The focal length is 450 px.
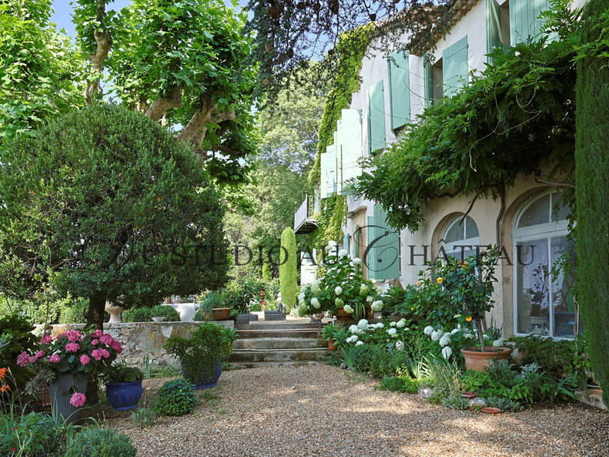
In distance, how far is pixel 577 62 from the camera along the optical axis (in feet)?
13.6

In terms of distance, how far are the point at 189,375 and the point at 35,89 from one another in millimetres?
6208

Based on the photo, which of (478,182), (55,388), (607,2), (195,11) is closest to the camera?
(607,2)

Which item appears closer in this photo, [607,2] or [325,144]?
[607,2]

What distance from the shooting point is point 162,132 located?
603cm

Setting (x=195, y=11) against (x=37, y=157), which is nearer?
(x=37, y=157)

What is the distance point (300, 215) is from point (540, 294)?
11.9 meters

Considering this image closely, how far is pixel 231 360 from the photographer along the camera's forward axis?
827 cm

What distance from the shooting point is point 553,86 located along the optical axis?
14.3 ft

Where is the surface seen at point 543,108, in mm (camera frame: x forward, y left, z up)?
(4459, -2323, 1156)

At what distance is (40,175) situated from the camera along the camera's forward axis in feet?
17.1

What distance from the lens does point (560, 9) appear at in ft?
13.6

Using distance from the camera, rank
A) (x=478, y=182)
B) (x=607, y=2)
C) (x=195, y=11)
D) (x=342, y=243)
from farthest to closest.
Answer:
(x=342, y=243), (x=195, y=11), (x=478, y=182), (x=607, y=2)

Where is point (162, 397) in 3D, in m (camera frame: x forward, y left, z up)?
(5.08, 1.63, -1.94)

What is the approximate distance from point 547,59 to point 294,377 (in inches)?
212

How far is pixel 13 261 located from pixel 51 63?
216 inches

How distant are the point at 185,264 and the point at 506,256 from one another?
473 centimetres

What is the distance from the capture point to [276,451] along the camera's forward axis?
3756 mm

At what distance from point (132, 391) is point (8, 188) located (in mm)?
2718

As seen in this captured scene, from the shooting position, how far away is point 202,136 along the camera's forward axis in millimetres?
10190

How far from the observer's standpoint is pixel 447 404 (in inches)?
197

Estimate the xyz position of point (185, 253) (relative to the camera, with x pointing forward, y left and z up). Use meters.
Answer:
(5.61, 1.48, -0.31)

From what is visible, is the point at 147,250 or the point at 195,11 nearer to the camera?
the point at 147,250
